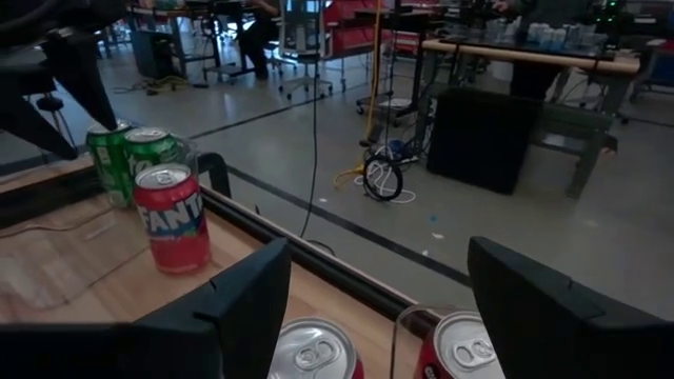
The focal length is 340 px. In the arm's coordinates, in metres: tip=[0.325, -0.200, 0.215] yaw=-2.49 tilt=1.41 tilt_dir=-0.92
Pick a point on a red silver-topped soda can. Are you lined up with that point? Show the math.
Red silver-topped soda can: pixel (314, 354)
Going straight down, the gripper lands: below the image
Gap right in the image ≈ -0.025 m
Gap up in the image ≈ 0.038 m
Image right, in the arm's axes = (cos(yaw), sin(yaw)) = (cos(-2.49), sin(-2.49)) = (-0.795, -0.606)
Image up, in the arm's axes = (-sin(yaw), cos(yaw)) = (0.606, -0.795)
Move = gap right × image right + gap up × image up = -0.025 × (-0.795, -0.606) + 0.038 × (0.606, -0.795) = (0.043, -0.015) m
Target = tip + move = (0.325, -0.200) + (0.043, -0.015) = (0.368, -0.215) m
Length of the move = √(0.043² + (-0.015)²) = 0.046 m
Lined up (within 0.02 m)? 0.046 ≥ 0.02, so no
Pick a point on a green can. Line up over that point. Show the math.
Green can: pixel (153, 148)
Going straight down, the gripper lands: below the image
Gap right in the image ≈ -0.256 m
Gap up in the image ≈ 0.330 m
Image right, in the arm's axes = (cos(yaw), sin(yaw)) = (cos(-2.49), sin(-2.49)) = (-0.795, -0.606)
Image up, in the arm's axes = (-sin(yaw), cos(yaw)) = (0.606, -0.795)
Move = gap right × image right + gap up × image up = -0.256 × (-0.795, -0.606) + 0.330 × (0.606, -0.795) = (0.403, -0.107) m
Target = tip + move = (0.325, -0.200) + (0.403, -0.107) = (0.728, -0.307) m
Length of the move = √(0.403² + (-0.107)²) = 0.417 m
Lined up to begin with (within 0.02 m)? 0.417 ≥ 0.02, so no
